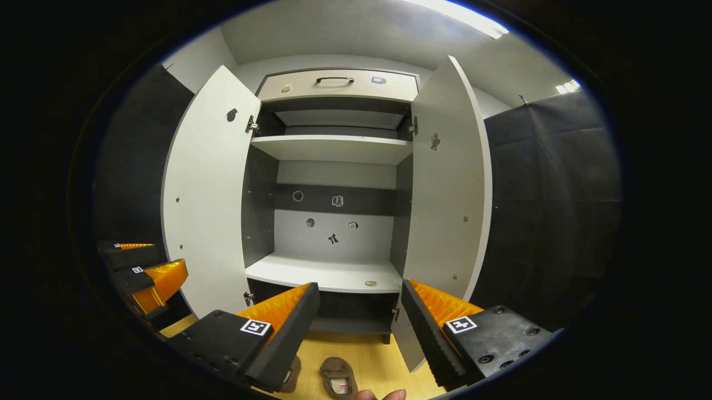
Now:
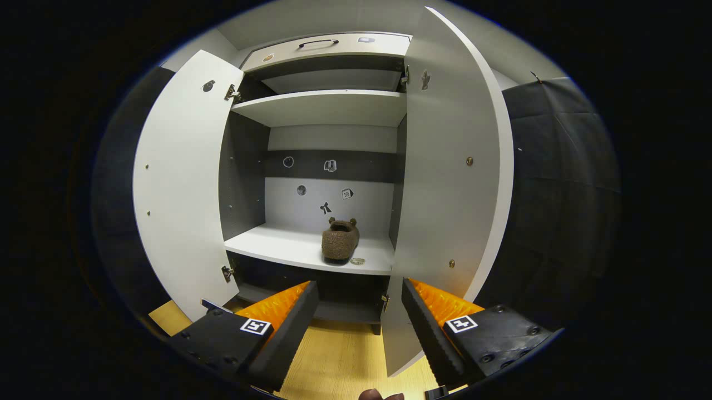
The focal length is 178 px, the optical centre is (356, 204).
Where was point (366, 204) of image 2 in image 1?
[369, 235]
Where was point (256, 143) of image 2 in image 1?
[266, 176]
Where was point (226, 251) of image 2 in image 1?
[247, 279]
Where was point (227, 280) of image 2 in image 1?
[248, 304]
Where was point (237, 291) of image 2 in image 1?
hidden
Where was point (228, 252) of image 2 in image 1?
[248, 279]
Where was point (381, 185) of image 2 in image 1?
[383, 218]
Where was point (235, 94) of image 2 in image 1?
[254, 127]
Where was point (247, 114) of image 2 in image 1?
[262, 147]
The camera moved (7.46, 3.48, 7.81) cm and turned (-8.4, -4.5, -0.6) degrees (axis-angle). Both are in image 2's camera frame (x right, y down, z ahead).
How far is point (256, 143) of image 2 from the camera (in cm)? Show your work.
Match in image 1: (266, 176)
Lens distortion: too large to triangulate
Estimated depth ≈ 52.9 cm
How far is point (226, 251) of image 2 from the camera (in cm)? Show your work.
Match in image 1: (247, 279)
Lens distortion: too large to triangulate
Estimated depth ≈ 39.6 cm
